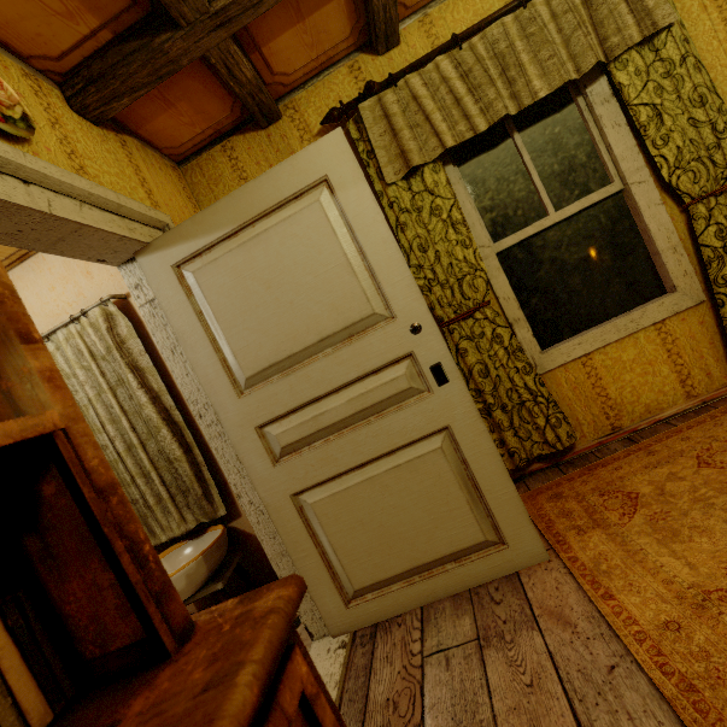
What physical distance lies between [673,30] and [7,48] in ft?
10.3

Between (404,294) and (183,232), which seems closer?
(404,294)

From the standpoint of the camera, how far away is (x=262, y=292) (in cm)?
176

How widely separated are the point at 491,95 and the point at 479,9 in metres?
0.63

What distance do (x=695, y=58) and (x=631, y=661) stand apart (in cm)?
288

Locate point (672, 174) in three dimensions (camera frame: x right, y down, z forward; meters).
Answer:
(1.73, -1.06, 2.15)

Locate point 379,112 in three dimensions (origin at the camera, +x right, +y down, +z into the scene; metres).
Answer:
(0.09, -1.46, 2.26)

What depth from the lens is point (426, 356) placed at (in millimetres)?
1688

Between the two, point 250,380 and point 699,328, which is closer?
point 250,380

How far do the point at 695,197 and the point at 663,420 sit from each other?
4.31 ft

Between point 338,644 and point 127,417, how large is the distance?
6.73 ft

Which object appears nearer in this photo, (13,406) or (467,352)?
(13,406)

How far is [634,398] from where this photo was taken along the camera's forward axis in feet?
7.84

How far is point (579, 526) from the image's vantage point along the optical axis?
1.83 metres

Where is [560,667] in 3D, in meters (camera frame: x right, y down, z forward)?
(0.65, 1.01, 1.27)

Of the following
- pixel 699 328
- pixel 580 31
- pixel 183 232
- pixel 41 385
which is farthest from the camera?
pixel 699 328

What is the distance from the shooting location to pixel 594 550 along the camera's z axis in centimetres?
165

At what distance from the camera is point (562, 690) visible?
1198mm

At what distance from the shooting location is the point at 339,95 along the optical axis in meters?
2.45

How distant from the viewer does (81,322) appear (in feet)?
9.00

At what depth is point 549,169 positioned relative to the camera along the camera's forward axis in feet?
7.90

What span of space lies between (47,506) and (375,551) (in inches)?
59.0

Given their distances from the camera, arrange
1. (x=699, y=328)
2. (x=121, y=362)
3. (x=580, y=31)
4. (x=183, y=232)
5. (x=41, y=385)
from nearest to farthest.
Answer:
(x=41, y=385) → (x=183, y=232) → (x=580, y=31) → (x=699, y=328) → (x=121, y=362)
